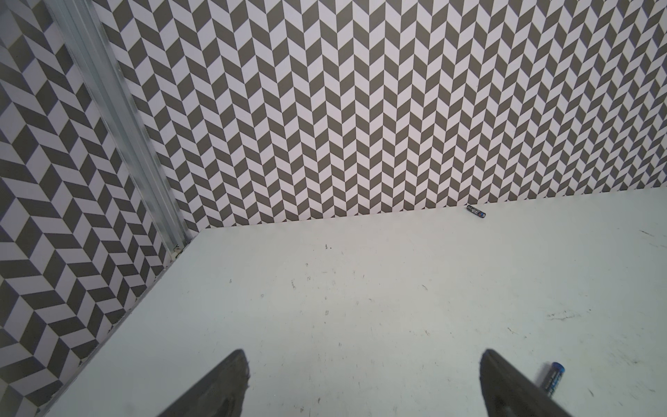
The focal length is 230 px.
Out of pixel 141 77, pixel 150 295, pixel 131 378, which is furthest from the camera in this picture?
pixel 141 77

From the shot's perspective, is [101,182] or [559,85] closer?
[101,182]

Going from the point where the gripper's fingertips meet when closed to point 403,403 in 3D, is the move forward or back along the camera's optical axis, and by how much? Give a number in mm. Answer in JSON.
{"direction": "forward", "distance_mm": 110}

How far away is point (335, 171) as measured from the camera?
46.7 cm

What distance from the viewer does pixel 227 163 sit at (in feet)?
1.43

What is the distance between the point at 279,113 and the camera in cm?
40.9

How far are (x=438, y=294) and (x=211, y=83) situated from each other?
460 mm

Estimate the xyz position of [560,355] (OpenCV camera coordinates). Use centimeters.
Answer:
(20.1, 11.9, 23.6)

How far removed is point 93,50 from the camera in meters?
0.33

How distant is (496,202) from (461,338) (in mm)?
392

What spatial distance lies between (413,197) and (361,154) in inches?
5.74

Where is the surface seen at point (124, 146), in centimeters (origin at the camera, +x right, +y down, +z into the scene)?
(-37.1, -12.1, 36.9)

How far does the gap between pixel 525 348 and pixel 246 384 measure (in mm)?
269

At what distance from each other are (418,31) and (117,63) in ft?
1.51

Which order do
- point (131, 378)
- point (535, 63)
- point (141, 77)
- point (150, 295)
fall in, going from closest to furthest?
1. point (131, 378)
2. point (150, 295)
3. point (141, 77)
4. point (535, 63)

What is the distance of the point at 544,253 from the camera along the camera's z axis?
37.5 centimetres

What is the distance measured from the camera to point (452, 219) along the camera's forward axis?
0.48m

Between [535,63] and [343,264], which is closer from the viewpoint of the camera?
[343,264]

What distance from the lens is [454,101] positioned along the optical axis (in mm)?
435

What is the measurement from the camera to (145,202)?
0.40 meters

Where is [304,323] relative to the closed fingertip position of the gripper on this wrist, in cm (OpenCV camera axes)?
(-6.4, 5.4, 18.2)

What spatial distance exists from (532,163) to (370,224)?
377 mm

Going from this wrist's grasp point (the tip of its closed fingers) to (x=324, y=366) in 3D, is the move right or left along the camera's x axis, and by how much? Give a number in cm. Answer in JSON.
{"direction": "left", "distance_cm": 3.5}

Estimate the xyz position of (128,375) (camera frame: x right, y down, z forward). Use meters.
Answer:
(-0.231, 0.136, 0.232)

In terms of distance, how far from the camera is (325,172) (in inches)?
18.31

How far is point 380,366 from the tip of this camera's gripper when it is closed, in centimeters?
15.8

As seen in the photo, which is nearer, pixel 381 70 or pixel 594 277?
pixel 594 277
